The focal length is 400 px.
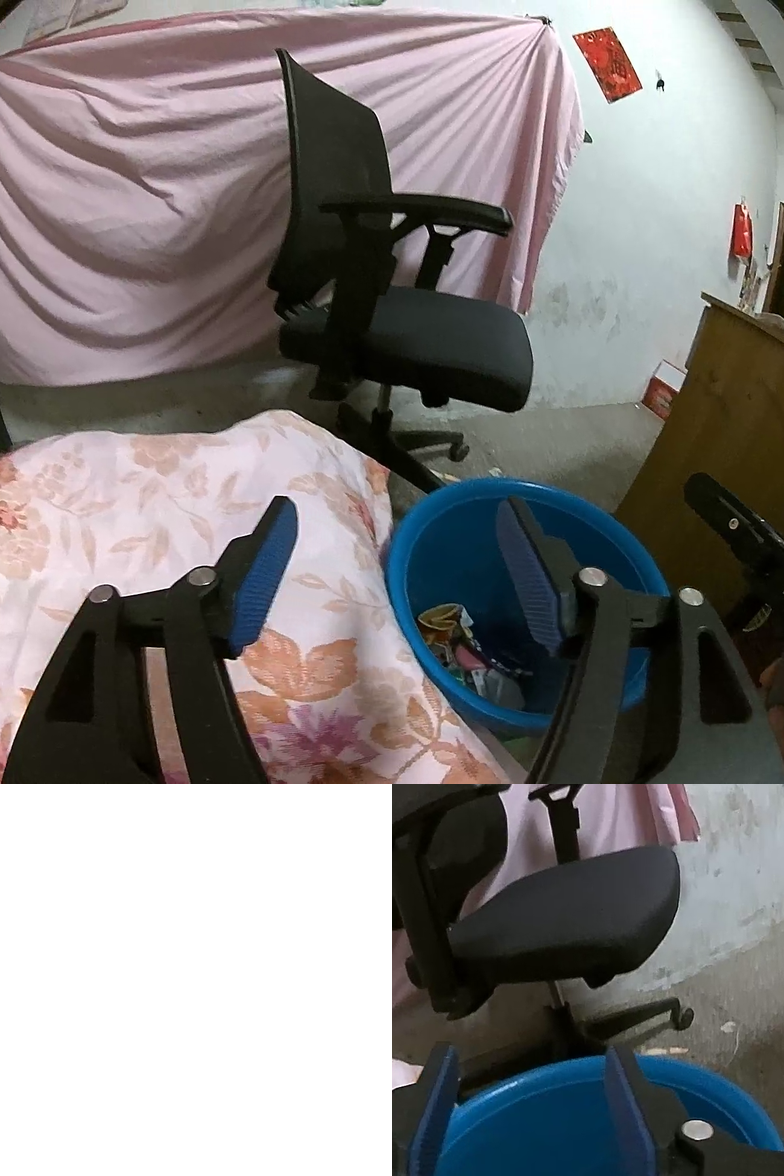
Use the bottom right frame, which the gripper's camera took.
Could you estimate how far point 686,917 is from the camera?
49.05 inches

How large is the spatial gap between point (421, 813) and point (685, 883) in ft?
3.145

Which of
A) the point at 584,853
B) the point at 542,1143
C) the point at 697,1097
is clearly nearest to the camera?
the point at 697,1097

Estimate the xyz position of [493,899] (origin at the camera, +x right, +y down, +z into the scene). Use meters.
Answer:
(-0.193, -0.166, 0.804)

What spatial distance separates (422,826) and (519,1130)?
33.7cm

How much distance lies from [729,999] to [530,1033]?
614mm

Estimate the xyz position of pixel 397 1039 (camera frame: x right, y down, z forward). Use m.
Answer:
(-0.569, 0.190, 1.113)

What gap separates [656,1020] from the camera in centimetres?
110.5

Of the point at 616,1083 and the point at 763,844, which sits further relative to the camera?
the point at 763,844

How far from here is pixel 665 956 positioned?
127.1 centimetres

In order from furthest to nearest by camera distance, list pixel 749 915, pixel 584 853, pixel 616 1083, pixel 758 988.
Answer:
pixel 749 915, pixel 758 988, pixel 584 853, pixel 616 1083

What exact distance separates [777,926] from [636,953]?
1.115 metres

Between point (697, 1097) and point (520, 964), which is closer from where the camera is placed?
point (697, 1097)

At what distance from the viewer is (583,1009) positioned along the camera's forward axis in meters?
1.085

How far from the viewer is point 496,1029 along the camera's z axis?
1.191 metres

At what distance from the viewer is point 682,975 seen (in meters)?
1.317

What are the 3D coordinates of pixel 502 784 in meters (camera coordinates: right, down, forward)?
(-0.082, -0.197, 0.366)

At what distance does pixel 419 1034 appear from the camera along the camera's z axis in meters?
1.128

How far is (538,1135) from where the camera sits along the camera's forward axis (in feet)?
1.155

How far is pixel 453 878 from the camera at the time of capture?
777mm

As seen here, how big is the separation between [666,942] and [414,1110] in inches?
47.77

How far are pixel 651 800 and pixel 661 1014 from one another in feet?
1.885
